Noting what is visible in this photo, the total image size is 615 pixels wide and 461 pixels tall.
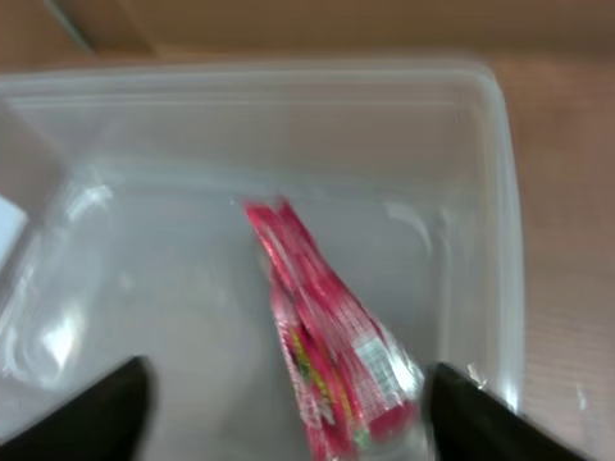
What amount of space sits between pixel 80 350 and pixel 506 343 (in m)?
0.260

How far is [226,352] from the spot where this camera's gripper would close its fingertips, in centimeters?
16.7

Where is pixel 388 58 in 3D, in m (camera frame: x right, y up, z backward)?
(0.065, 0.139, -0.339)

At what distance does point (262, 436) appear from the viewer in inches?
8.77

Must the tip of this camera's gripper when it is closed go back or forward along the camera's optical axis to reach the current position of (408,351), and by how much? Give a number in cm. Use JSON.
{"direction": "forward", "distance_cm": 13.7}

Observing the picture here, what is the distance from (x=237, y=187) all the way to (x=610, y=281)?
0.235 m

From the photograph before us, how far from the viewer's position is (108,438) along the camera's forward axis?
70 mm

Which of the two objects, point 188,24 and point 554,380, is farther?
point 188,24

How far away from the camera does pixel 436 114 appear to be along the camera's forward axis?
0.652 feet

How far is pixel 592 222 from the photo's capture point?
0.249m

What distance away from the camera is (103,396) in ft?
0.231

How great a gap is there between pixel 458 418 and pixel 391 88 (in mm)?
154

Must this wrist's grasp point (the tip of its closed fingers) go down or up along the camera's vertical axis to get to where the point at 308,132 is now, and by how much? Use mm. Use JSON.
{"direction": "up", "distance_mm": 89}

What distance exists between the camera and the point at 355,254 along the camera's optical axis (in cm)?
26.3

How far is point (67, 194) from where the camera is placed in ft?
1.091

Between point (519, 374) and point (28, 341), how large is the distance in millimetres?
304

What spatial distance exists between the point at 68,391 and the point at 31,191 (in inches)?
6.16

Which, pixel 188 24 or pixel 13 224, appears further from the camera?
pixel 188 24

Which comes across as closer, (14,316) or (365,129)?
(365,129)

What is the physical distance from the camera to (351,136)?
22.8 centimetres

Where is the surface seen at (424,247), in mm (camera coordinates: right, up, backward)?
(71, -11, -258)

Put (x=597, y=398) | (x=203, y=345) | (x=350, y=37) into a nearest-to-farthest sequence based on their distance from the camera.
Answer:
(x=597, y=398) → (x=203, y=345) → (x=350, y=37)

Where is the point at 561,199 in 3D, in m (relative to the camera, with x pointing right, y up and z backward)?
(0.155, 0.019, -0.259)

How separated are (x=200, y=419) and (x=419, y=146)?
0.195 meters

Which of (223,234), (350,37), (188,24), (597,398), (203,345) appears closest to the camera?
(597,398)

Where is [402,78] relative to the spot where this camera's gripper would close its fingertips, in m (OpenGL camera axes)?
(0.047, 0.102, -0.093)

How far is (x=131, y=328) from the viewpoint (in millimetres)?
271
